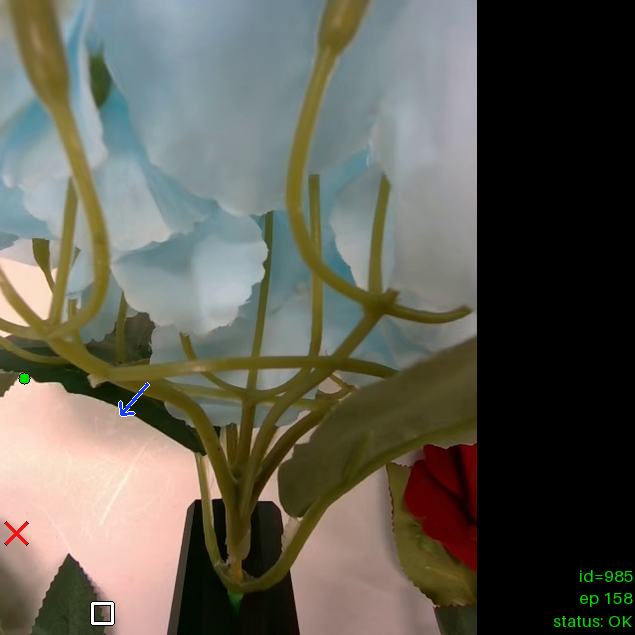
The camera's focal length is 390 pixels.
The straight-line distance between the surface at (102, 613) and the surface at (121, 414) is 3.6 inches.
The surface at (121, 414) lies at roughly 6.7 inches from the camera.
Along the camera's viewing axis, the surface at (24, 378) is 6.5 inches out.
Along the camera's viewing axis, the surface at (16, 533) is 6.7 inches out.
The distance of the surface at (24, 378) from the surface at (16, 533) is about 2.7 inches.
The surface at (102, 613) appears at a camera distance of 6.8 inches.
